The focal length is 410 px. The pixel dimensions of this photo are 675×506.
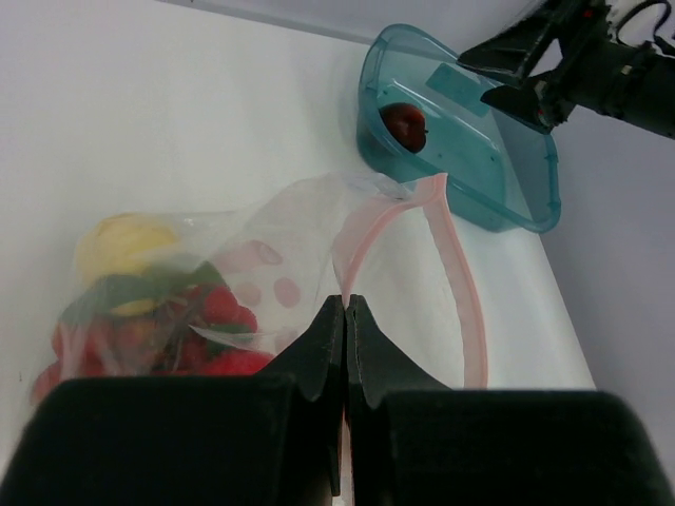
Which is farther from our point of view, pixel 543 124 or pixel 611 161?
pixel 611 161

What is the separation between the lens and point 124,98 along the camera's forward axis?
44.9 cm

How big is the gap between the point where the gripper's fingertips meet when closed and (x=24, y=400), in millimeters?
325

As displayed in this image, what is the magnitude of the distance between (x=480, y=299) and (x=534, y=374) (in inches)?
5.55

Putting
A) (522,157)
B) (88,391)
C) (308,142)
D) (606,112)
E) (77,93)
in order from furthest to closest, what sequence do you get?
(522,157), (308,142), (77,93), (606,112), (88,391)

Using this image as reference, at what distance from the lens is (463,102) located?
703 millimetres

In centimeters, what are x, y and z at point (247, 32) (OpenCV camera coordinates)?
(-13.3, -30.8, 56.8)

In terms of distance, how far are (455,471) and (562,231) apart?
2.676 feet

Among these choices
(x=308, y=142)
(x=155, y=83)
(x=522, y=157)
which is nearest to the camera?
(x=155, y=83)

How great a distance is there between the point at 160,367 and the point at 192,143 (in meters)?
0.272

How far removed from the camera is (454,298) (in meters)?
0.566

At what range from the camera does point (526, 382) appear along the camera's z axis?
0.603 m

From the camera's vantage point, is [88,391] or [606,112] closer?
[88,391]

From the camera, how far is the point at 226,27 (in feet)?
1.810

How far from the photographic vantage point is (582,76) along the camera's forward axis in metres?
0.370

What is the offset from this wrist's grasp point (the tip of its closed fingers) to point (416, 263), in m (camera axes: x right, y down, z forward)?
(0.098, -0.007, 0.411)

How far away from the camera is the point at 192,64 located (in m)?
0.507

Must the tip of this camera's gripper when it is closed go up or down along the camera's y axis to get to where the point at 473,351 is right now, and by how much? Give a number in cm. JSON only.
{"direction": "down", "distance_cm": 11.0}

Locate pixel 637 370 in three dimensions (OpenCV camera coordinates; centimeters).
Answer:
(47.9, 19.0, 66.1)

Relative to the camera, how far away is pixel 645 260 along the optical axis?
63.7 centimetres

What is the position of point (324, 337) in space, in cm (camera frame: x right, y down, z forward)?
(-0.5, 2.1, 10.2)

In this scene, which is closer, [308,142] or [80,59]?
[80,59]

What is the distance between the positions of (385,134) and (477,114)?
0.962 ft

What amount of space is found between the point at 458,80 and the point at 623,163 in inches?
11.63

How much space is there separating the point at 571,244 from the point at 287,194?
53.2cm

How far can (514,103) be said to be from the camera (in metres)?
0.461

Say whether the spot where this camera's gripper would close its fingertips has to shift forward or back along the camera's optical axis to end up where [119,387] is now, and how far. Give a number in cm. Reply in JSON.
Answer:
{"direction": "back", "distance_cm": 11.5}
